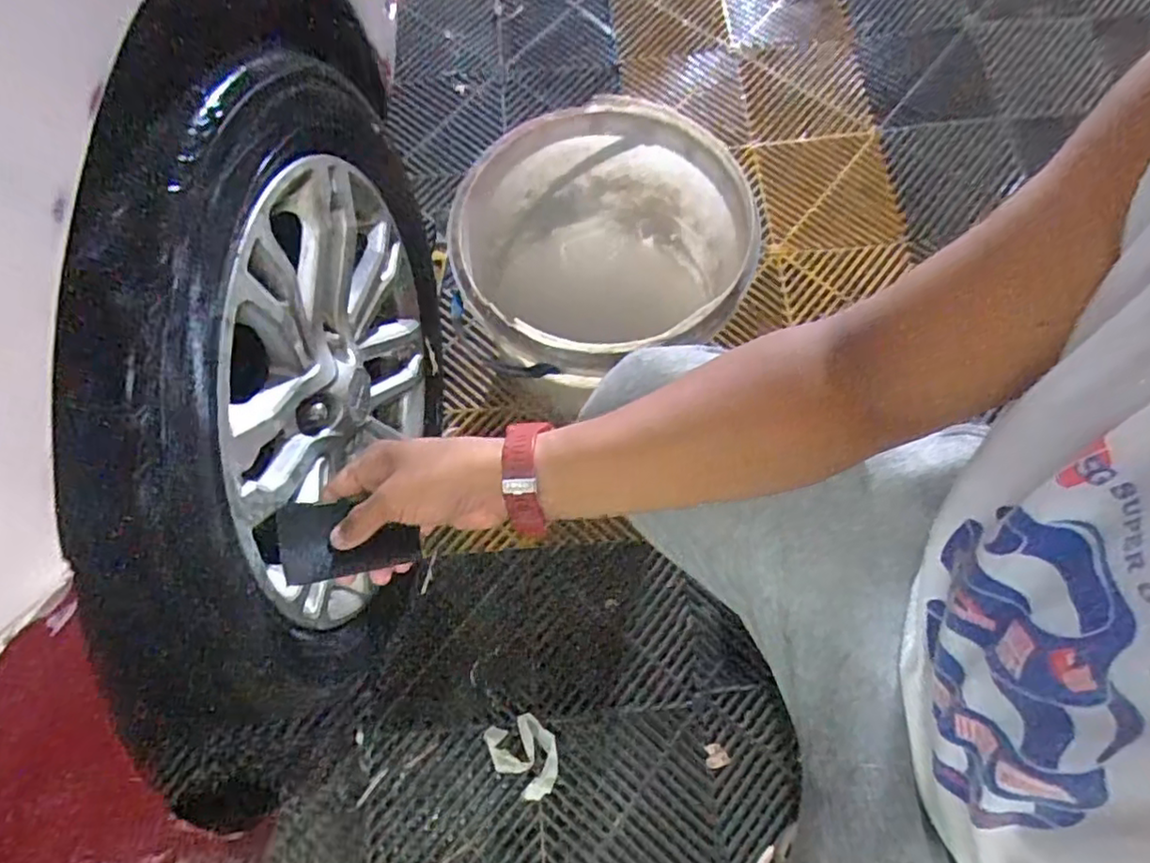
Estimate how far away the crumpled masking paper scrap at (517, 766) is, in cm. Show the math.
Edges: (518, 716), (548, 795)
Physical size ≈ 9.8 cm
Size in pixels = sqrt((548 - 518)^2 + (795 - 716)^2) = 85 px
Focal length ≈ 640 px
Depth = focal length * physical size / size in pixels = 640 * 9.8 / 85 = 73.8 cm
